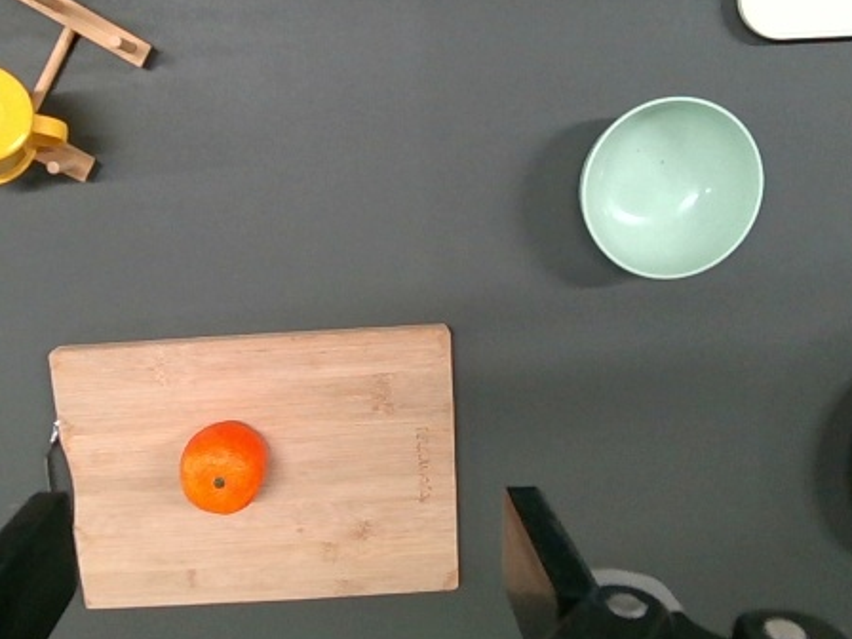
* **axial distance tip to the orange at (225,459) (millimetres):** 393
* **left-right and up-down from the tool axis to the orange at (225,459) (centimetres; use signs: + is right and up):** (-7.8, -12.7)
